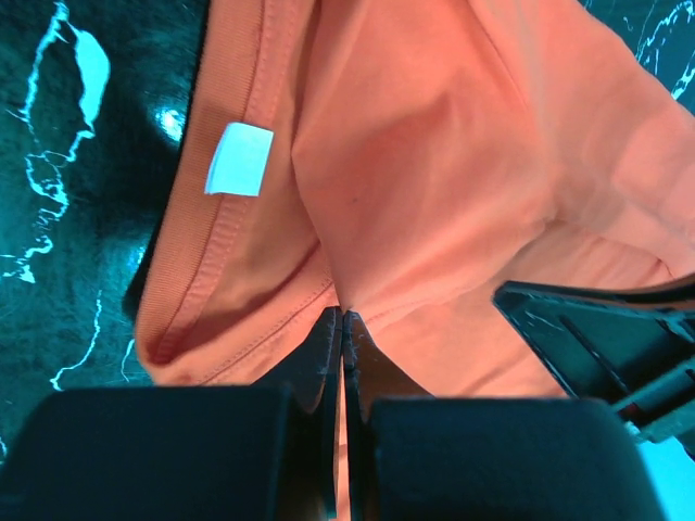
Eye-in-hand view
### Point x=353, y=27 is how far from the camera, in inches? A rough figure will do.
6 inches

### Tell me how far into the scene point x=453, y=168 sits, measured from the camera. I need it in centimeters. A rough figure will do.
21 centimeters

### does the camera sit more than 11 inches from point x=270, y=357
no

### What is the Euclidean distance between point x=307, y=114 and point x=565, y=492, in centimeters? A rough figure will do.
16 centimeters

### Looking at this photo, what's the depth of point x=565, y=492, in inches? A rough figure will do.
1 inch

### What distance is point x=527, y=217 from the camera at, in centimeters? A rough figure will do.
28 centimeters

